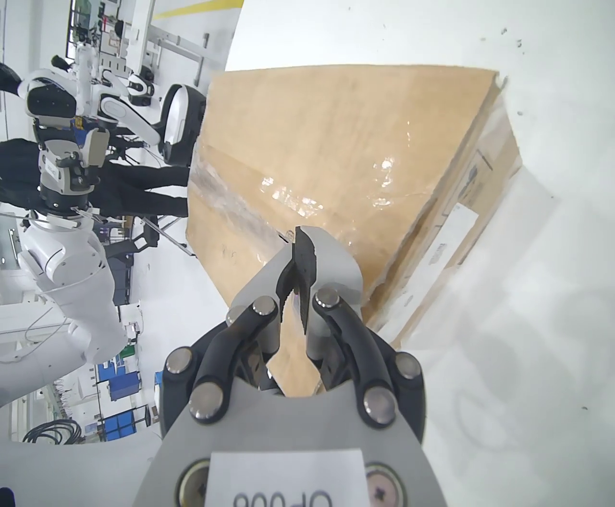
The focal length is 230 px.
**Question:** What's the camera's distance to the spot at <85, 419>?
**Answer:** 3766 millimeters

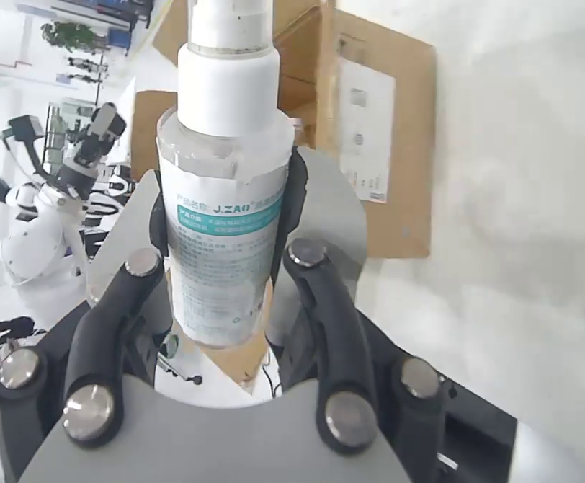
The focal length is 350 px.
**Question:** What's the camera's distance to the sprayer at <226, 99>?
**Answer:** 104 millimeters

